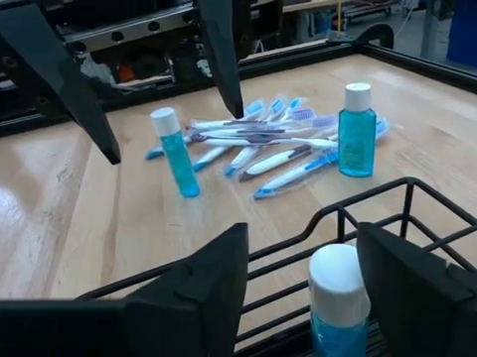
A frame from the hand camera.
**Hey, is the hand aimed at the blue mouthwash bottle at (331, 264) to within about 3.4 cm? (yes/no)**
yes

